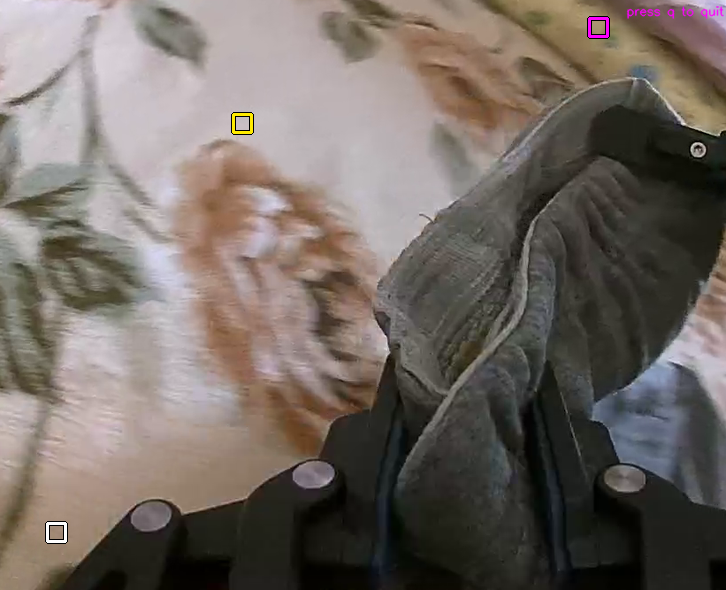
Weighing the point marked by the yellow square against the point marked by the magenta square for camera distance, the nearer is the point marked by the yellow square.
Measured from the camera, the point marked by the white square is 16 centimeters away.
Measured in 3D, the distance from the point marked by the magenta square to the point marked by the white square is 61 centimeters.
